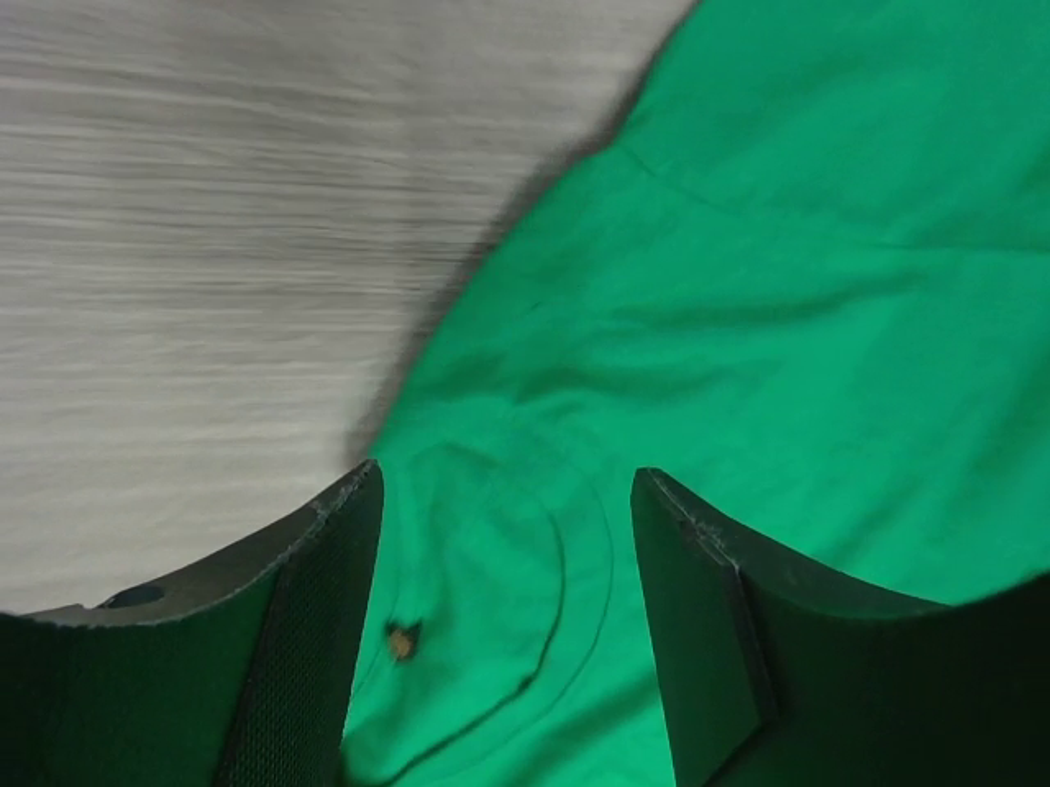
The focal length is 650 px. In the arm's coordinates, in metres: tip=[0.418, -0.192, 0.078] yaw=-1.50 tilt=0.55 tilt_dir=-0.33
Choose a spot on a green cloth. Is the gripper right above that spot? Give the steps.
Green cloth: pixel (778, 302)
Spot straight below the gripper: (471, 392)
Offset right in the image: about 0.104 m
Offset up in the image: about 0.023 m
Image right, in the arm's axes = (cos(yaw), sin(yaw)) = (cos(-1.50), sin(-1.50)) = (0.071, -0.997)
Image up, in the arm's axes = (-sin(yaw), cos(yaw)) = (0.997, 0.071)
Move = offset right * image right + offset up * image up = 0.104 * (0.071, -0.997) + 0.023 * (0.997, 0.071) = (0.030, -0.102) m
New position = tip + move = (0.418, -0.192) + (0.030, -0.102) = (0.448, -0.294) m
Length of the move = sqrt(0.030^2 + (-0.102)^2) = 0.106 m
Lined up (within 0.02 m)? 0.106 >= 0.02, so no
